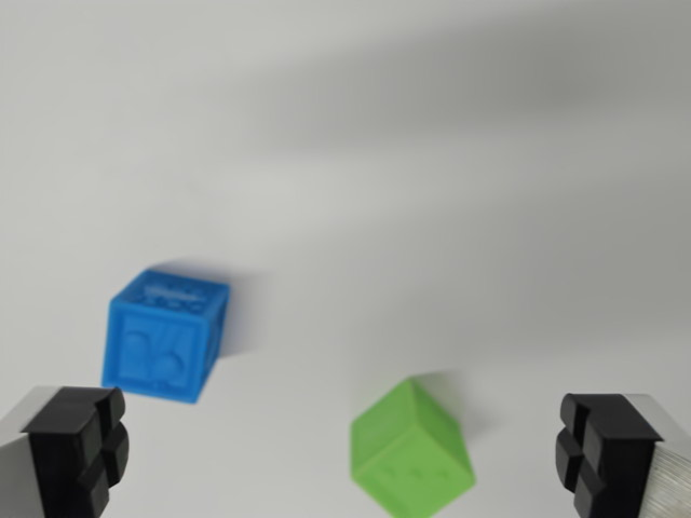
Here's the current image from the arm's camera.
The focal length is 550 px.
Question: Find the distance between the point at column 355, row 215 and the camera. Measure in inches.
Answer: 13.0 inches

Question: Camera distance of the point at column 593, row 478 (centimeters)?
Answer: 9.6 centimeters

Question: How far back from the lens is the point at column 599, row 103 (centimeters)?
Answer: 31.0 centimeters

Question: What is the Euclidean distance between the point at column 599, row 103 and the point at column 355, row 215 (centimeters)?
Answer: 15.2 centimeters

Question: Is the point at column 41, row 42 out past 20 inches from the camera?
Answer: No

